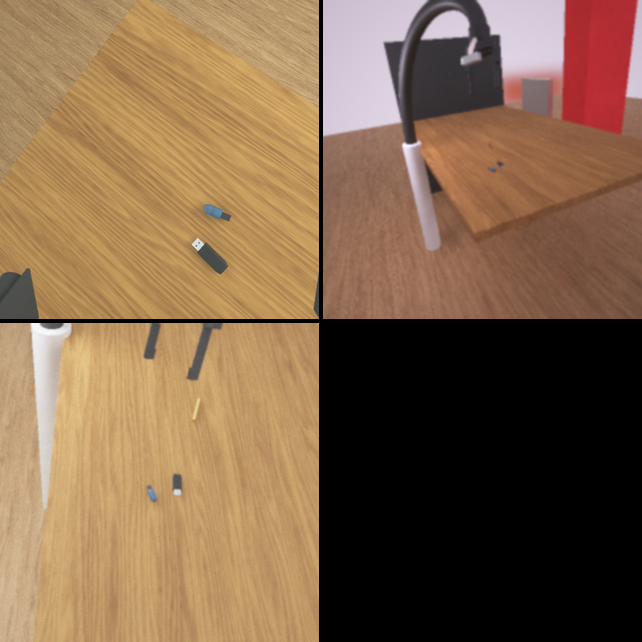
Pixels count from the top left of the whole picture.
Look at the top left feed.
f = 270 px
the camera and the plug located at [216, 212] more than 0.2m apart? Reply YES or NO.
YES.

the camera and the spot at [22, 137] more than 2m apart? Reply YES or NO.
NO.

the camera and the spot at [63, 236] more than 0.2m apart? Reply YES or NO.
YES.

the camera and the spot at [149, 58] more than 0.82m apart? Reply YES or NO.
NO.

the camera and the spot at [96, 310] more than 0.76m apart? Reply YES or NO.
NO.

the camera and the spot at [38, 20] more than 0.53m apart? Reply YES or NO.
YES.

